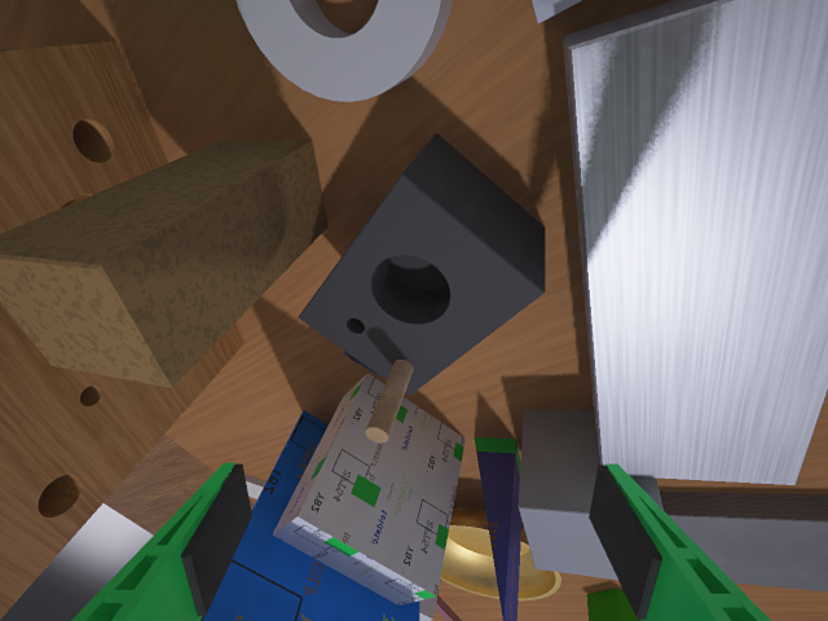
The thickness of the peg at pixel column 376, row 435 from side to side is 0.8 centimeters.
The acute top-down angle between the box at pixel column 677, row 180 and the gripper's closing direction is 73°.
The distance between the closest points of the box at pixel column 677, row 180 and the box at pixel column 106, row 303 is 10.0 centimeters.
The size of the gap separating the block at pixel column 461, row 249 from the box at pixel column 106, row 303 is 1.5 centimeters.
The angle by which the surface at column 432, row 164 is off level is 90°.
